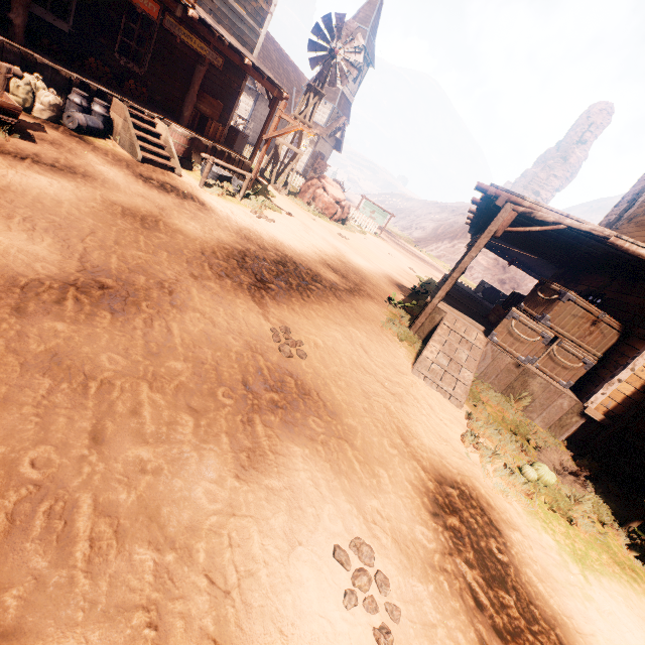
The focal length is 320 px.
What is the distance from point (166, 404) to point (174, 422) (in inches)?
7.3

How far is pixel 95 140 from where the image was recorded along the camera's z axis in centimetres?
777

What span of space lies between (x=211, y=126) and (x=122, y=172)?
607cm

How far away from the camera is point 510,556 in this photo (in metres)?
3.29

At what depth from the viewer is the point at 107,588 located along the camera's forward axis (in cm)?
158

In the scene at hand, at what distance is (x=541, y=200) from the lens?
72.8m

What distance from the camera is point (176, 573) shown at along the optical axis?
1.76 meters

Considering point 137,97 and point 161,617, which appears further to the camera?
point 137,97

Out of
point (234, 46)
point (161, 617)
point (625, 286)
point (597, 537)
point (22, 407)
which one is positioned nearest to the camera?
point (161, 617)

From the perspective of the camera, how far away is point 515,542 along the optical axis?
351cm

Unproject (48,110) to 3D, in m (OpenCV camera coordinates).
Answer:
(-5.98, -4.64, 7.05)

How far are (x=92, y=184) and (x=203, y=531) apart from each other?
5996 mm

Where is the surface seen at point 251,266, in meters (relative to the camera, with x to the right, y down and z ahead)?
(-1.38, -1.09, 6.27)

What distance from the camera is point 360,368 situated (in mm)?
5051

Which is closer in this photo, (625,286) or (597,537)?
(597,537)

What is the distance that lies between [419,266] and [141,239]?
24.3m

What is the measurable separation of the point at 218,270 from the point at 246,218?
452cm

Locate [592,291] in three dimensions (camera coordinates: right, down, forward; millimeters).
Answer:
(8379, -955, 10023)

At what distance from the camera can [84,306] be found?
305 cm

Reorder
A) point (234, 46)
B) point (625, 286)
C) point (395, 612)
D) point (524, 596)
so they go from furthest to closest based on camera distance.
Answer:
1. point (234, 46)
2. point (625, 286)
3. point (524, 596)
4. point (395, 612)

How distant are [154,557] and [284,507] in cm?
92

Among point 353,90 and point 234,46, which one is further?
point 353,90

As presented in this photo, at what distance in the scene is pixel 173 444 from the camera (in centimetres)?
237
